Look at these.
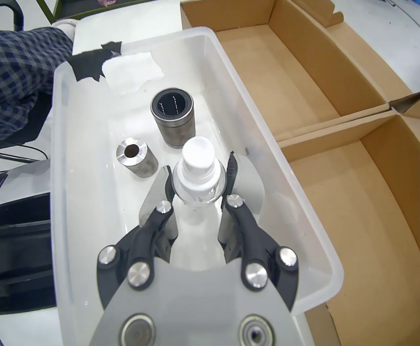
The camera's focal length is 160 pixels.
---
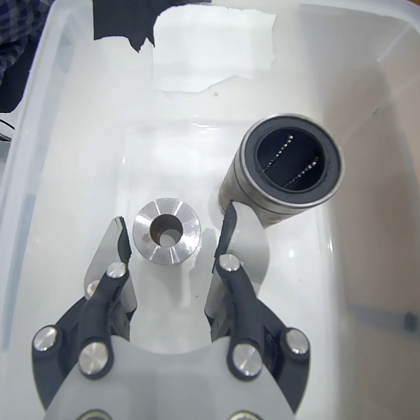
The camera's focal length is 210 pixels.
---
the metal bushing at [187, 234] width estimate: 3.8 centimeters.
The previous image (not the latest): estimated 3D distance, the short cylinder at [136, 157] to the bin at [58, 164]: 7.1 centimeters.
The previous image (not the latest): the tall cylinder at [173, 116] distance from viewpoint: 17.8 centimeters.
